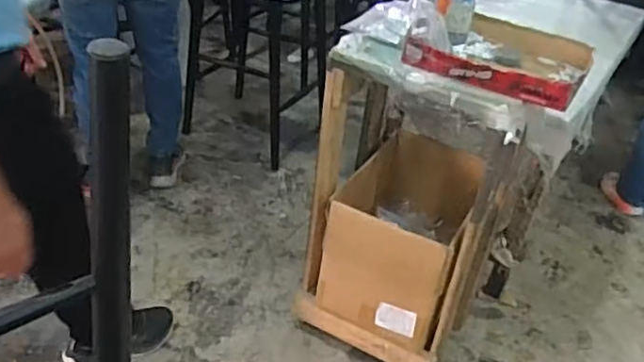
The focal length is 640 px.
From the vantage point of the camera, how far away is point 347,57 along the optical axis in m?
1.364

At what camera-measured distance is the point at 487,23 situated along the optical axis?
1.437m

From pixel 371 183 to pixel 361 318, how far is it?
14.39 inches

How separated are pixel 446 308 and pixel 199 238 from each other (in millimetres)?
923

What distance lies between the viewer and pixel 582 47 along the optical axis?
1.345 meters

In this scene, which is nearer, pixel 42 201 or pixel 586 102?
pixel 42 201

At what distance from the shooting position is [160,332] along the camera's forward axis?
1825 millimetres

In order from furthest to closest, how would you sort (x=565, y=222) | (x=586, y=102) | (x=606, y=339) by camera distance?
1. (x=565, y=222)
2. (x=606, y=339)
3. (x=586, y=102)

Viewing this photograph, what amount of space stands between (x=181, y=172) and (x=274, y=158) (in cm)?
36.4

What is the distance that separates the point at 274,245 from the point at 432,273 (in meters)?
0.747

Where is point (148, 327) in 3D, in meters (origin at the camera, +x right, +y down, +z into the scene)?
(-0.494, 0.416, 1.822)

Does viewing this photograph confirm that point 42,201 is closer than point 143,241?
Yes

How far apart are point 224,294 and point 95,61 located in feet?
4.971

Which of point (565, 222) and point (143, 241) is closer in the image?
point (143, 241)

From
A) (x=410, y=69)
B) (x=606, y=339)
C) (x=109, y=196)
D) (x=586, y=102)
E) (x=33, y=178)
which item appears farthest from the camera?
(x=606, y=339)

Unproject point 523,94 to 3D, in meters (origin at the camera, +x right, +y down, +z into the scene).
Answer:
(0.380, -0.163, 1.227)

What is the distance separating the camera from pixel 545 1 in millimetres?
2252

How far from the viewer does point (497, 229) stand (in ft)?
6.036

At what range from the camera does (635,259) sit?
7.472 feet

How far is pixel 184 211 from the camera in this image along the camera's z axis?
7.408 ft

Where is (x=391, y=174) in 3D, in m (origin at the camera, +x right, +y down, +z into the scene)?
(0.213, -0.019, 1.990)

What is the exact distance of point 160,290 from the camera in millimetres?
1910

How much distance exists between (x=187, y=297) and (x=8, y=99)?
98.7 centimetres
